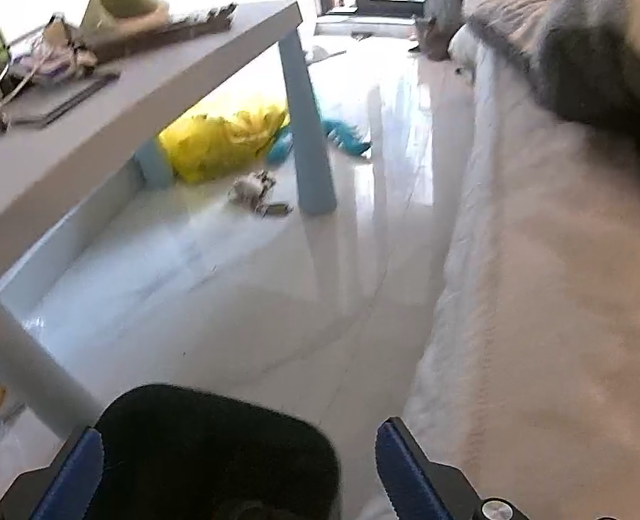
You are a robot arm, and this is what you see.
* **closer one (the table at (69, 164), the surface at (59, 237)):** the table at (69, 164)
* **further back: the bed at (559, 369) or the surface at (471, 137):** the surface at (471, 137)
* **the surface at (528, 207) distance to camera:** 0.246 m
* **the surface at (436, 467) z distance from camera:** 0.088 m
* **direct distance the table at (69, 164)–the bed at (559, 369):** 0.375 m
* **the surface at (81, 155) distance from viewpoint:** 0.335 m
